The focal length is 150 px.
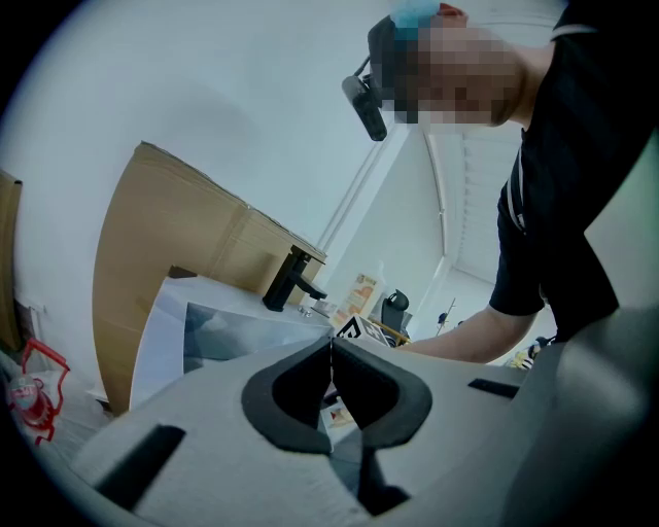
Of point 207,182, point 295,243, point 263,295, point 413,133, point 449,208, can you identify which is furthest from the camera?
point 449,208

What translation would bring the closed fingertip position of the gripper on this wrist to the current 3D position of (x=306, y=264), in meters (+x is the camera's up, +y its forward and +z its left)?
(0.047, 0.275, 0.066)

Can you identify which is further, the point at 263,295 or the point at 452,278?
the point at 452,278

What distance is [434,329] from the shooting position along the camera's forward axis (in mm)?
3252

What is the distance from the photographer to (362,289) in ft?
1.545

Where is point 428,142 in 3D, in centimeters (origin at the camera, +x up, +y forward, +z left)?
(139.8, 136.5, -116.5)

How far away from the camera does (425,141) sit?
137.5 centimetres

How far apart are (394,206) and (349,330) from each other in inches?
52.54

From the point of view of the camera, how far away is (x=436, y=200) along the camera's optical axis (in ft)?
6.627

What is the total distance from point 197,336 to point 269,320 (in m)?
0.153

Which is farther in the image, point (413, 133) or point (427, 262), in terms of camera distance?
point (427, 262)

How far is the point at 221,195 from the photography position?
11.80 inches

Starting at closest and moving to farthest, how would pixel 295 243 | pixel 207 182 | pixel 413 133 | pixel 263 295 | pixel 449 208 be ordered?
pixel 207 182 < pixel 263 295 < pixel 295 243 < pixel 413 133 < pixel 449 208

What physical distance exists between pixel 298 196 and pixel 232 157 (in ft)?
0.700

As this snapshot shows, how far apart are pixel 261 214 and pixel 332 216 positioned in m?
0.270

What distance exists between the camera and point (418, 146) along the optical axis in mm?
1295

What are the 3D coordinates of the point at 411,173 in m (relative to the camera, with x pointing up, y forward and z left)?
(0.888, 1.331, -0.824)

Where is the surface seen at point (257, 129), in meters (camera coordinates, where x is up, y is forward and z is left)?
(0.342, 0.306, 0.184)

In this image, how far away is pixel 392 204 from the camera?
1254mm

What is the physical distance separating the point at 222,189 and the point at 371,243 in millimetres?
1075

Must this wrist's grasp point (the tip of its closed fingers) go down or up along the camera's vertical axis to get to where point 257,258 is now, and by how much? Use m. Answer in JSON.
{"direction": "up", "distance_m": 0.061}

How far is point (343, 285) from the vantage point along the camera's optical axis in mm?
1145

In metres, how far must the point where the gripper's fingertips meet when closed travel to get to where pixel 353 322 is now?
0.146

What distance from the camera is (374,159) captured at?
1.942 feet

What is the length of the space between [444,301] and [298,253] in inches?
178.81

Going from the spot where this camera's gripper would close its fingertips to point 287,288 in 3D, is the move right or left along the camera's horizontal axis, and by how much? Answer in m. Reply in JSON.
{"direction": "left", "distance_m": 0.112}

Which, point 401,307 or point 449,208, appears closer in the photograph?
point 401,307
